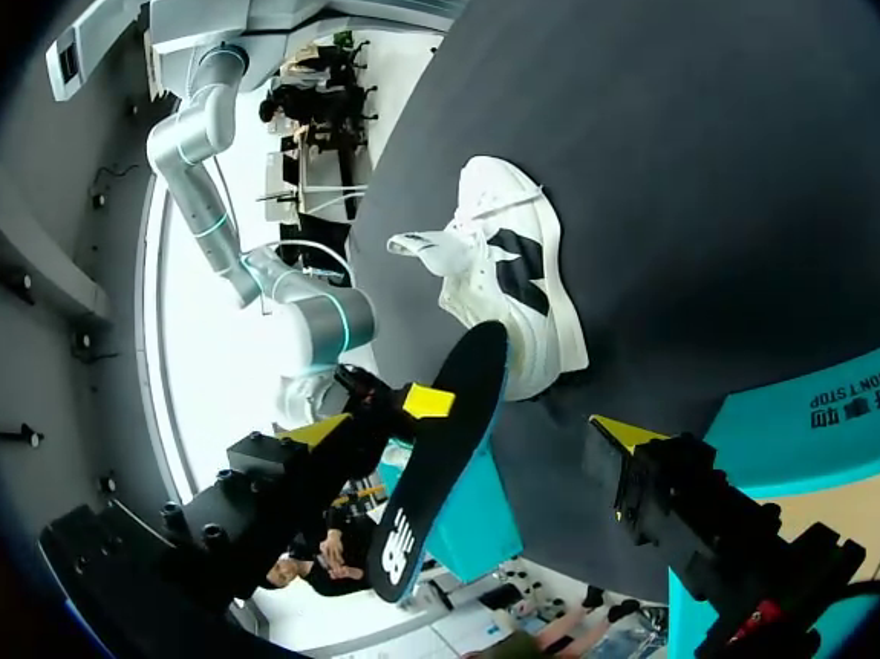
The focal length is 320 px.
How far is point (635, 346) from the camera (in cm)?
28.3
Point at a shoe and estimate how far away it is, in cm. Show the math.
Location: (496, 254)
Endpoints: (457, 210), (581, 367)
Span in pixels = √((581 − 457)² + (367 − 210)²) = 200 px
Physical span ≈ 21.7 cm
Depth = focal length × physical span / span in pixels = 320 × 21.7 / 200 = 34.7 cm
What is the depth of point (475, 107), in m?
0.421
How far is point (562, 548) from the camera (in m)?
0.397
